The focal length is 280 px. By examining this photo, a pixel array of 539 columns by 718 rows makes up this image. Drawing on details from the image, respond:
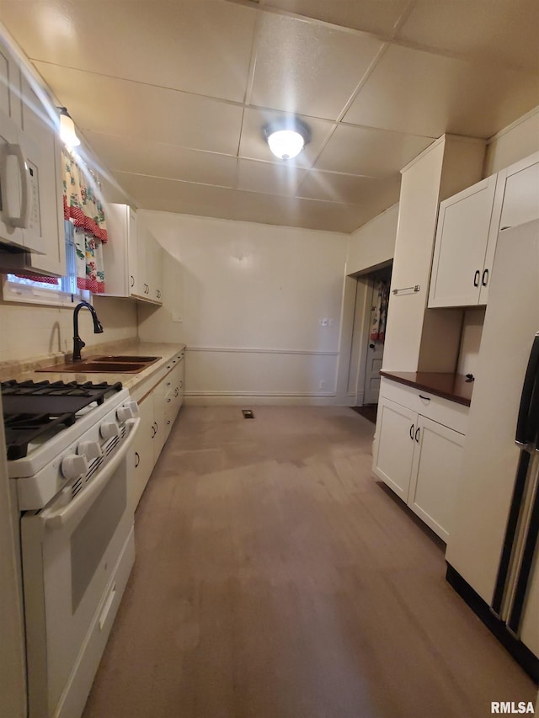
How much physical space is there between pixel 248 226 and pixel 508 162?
9.33 ft

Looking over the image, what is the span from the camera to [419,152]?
2.20 meters

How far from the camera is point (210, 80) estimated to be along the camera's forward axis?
163cm

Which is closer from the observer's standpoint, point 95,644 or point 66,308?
point 95,644

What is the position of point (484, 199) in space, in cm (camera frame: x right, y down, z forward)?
(135, -100, 174)

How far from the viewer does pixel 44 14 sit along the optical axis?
132 cm

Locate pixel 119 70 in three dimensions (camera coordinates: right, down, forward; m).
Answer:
(-0.87, -1.66, 1.60)

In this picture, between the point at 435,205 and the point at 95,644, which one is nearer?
the point at 95,644

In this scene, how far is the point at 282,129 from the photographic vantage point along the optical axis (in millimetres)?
2002

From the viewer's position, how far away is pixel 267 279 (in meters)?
4.06

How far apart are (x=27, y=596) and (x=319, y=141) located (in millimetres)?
2850

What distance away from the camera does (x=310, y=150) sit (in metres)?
2.24

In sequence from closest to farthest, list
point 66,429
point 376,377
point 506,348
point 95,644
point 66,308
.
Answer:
point 66,429, point 95,644, point 506,348, point 66,308, point 376,377

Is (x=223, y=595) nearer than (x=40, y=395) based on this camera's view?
No

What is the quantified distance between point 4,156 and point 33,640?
1.42m

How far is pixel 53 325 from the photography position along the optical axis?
6.14 feet

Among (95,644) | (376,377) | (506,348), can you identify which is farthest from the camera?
(376,377)

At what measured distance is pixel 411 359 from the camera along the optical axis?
2281 mm

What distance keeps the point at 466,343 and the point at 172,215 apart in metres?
3.70

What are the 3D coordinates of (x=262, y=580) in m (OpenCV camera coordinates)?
(-0.04, 1.10, 1.38)

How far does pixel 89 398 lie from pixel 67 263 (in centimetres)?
150

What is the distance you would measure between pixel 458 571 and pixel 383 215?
3384mm

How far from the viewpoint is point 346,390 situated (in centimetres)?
447
